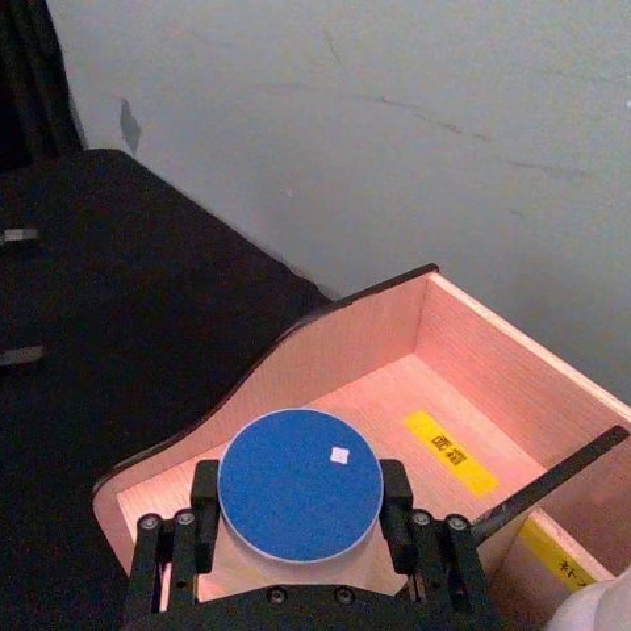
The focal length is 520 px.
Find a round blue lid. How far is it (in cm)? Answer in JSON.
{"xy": [301, 485], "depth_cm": 14.6}
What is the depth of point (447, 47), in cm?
27.5
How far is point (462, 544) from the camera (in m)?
0.128
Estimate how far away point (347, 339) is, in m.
0.253
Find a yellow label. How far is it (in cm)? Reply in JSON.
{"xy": [450, 451], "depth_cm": 24.0}
